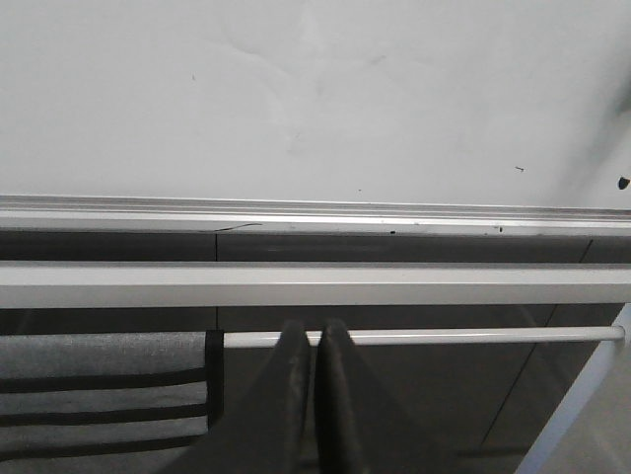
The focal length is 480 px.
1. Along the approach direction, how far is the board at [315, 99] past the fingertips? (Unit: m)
0.135 metres
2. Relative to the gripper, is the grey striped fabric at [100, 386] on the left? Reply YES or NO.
YES
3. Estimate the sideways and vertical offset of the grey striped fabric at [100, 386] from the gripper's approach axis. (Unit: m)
left: 0.138 metres; down: 0.144 metres
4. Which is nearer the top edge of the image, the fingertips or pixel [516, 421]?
the fingertips
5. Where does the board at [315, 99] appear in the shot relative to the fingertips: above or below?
above
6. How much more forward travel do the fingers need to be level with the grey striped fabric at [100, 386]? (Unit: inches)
6.5 inches
